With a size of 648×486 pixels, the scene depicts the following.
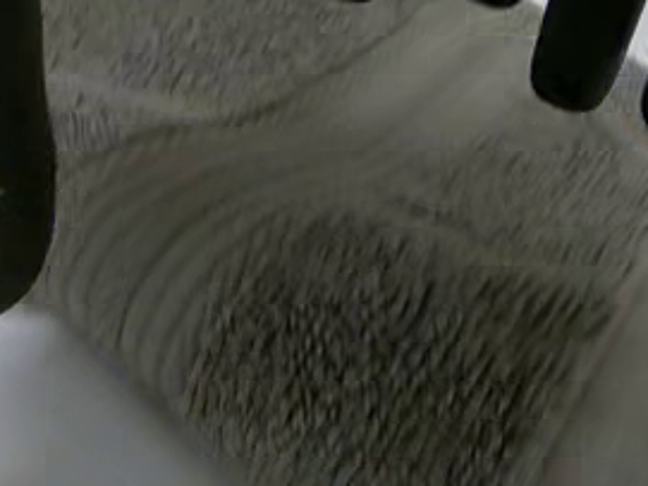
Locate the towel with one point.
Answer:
(400, 338)

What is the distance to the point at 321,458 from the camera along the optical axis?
0.165m

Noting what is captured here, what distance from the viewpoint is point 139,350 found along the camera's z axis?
167 millimetres

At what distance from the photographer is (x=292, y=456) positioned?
16.4cm

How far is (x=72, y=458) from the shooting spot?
15.2 cm

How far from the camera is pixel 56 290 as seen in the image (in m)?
0.170

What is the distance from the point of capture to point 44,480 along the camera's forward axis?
14.8cm
